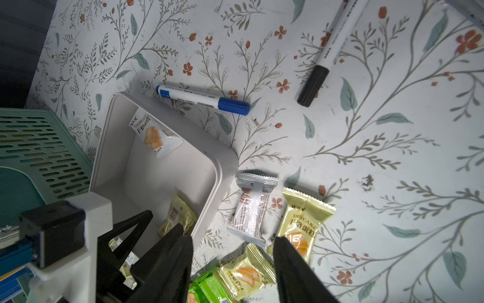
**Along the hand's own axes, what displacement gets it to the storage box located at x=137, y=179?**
Go 17.6cm to the left, 9.3cm down and 18.4cm forward.

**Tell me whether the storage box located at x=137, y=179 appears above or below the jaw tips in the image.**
The storage box located at x=137, y=179 appears above the jaw tips in the image.

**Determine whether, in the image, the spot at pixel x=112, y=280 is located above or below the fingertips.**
The spot at pixel x=112, y=280 appears below the fingertips in the image.

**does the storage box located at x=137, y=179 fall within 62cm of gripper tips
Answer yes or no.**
Yes.

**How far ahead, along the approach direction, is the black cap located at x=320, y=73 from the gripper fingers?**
About 12.1cm along the axis.

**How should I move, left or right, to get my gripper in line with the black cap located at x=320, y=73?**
Right.

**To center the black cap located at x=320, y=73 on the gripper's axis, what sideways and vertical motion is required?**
The in-plane displacement from the gripper axis to the black cap located at x=320, y=73 amounts to 8.4cm to the right and 7.5cm up.

